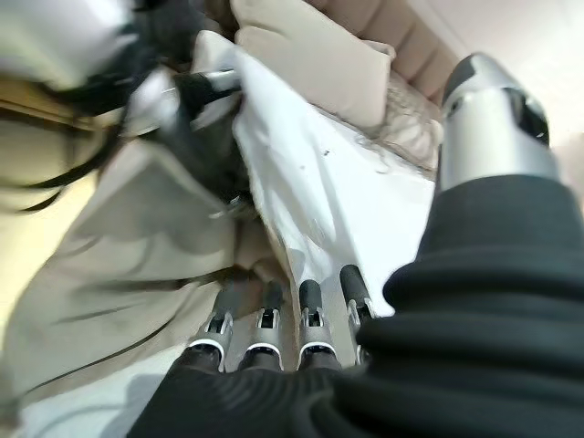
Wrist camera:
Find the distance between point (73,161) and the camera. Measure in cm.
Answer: about 72.3 cm
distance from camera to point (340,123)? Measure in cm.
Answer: about 93.1 cm
